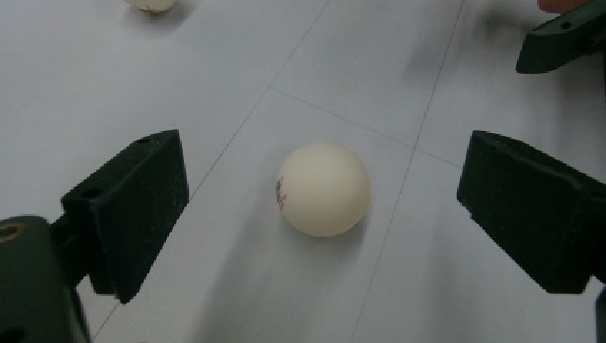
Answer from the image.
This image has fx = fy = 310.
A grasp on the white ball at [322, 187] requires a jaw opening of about 0.04 meters.
